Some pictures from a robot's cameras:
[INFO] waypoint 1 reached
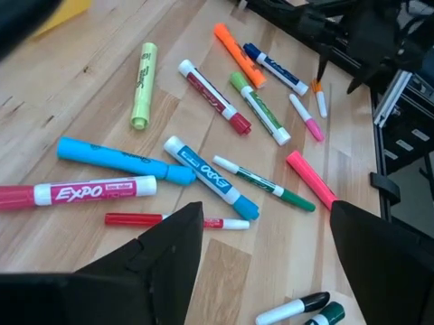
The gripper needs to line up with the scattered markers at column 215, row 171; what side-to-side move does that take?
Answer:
3.9cm left
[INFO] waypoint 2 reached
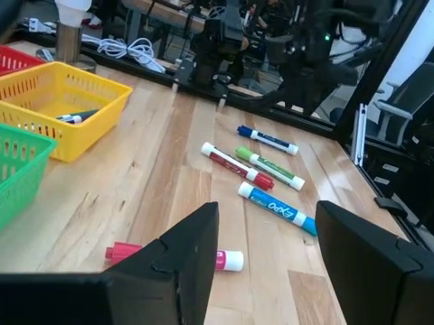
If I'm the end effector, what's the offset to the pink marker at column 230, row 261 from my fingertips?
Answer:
2.3cm left / 12.6cm down / 13.4cm forward
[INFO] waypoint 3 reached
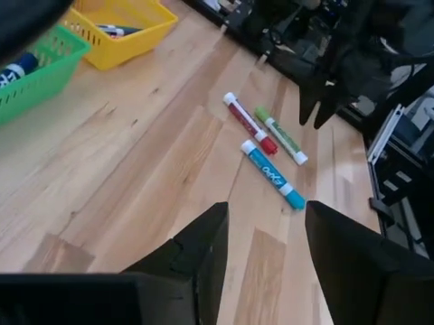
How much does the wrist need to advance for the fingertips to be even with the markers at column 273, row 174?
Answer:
27.8cm
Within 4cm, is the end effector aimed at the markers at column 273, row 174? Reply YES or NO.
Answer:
NO
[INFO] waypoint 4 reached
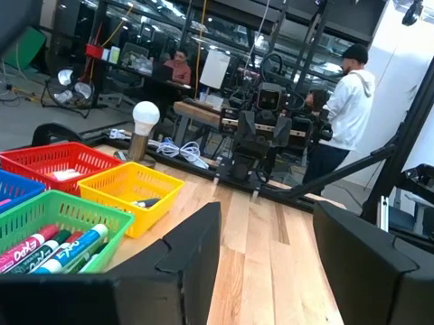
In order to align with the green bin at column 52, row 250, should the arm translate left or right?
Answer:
left
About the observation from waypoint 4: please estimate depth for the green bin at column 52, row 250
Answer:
32.3cm
